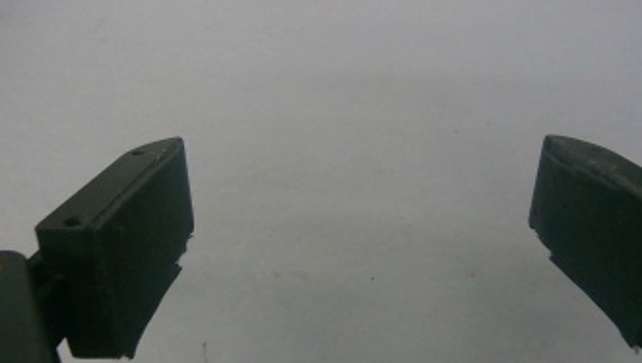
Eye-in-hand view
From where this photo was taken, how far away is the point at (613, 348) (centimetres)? 10.9
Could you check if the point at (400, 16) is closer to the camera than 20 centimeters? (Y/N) Y
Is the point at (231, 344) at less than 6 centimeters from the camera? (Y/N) N
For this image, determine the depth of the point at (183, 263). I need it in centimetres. 13.3
